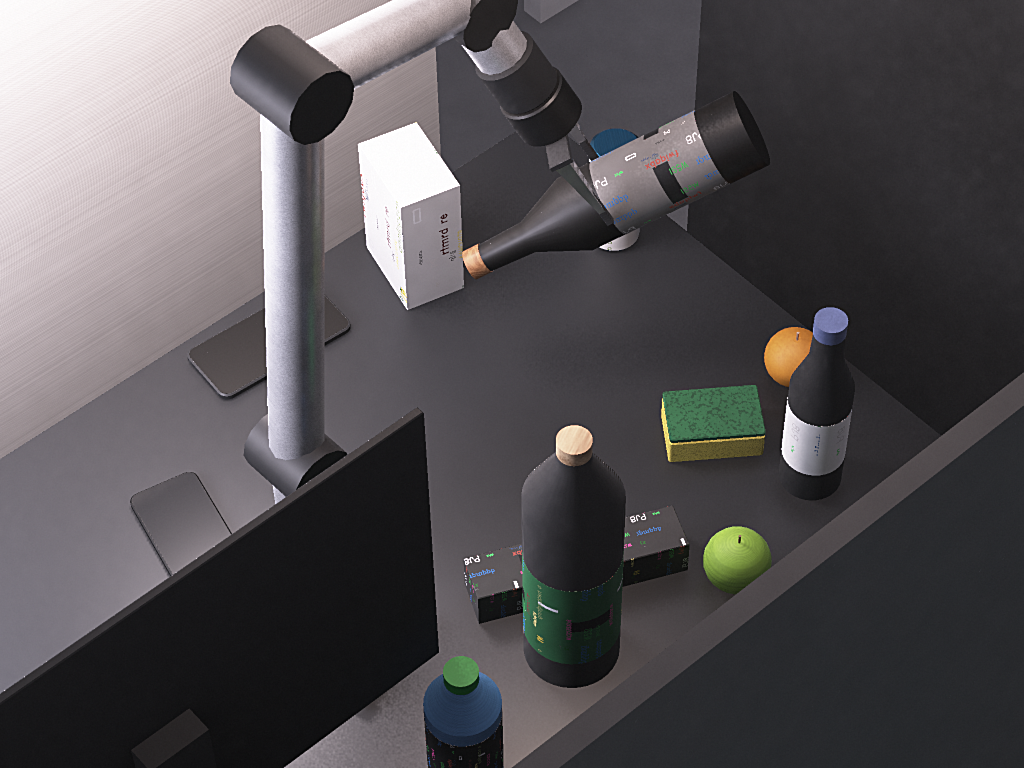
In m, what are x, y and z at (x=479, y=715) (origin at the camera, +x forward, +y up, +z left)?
(2.085, -0.278, 0.027)

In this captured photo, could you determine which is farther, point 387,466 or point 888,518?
point 387,466

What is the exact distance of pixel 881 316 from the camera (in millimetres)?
2864

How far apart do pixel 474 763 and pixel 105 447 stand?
539 mm

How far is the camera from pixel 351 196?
2.90 metres

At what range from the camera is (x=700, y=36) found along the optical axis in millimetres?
2844

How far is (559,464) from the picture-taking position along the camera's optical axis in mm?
2041

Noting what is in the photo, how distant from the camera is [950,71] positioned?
8.273 feet

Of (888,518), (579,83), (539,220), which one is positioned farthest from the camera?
(579,83)

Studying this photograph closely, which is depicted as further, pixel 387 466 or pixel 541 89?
pixel 541 89

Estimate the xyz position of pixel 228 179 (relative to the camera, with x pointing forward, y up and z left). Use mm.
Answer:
(2720, 223, 310)

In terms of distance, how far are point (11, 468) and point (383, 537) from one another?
0.59 meters

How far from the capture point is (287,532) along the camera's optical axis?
185.8 cm

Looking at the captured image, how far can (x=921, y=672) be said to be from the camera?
196.3 centimetres

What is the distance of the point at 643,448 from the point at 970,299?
19.59 inches

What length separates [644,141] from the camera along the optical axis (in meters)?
2.31

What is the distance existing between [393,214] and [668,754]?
88.3 centimetres
